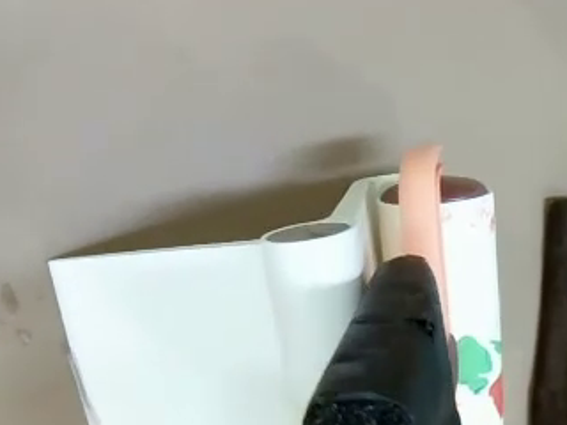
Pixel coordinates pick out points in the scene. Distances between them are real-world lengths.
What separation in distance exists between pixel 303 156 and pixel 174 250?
0.081 m

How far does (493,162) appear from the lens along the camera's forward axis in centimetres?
29.9

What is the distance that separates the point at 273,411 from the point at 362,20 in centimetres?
16.3

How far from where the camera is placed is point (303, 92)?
25.4 cm

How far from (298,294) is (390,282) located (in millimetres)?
24

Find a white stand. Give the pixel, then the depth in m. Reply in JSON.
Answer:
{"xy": [186, 378], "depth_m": 0.202}

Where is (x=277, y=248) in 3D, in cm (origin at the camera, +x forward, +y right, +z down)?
(16.3, -0.2, 0.9)

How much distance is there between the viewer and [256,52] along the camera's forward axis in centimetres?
24.4

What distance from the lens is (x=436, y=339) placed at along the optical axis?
0.134 m

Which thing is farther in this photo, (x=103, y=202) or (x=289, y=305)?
(x=103, y=202)

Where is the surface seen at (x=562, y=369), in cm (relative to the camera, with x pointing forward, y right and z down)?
(32.1, 15.2, 8.4)

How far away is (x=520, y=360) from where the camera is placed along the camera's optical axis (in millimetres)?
319

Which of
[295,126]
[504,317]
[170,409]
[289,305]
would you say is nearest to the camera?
[289,305]

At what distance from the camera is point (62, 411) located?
0.220 m

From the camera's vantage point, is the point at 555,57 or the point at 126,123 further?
the point at 555,57

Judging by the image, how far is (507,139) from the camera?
0.302m

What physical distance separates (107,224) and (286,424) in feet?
0.310

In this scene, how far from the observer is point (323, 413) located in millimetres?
102
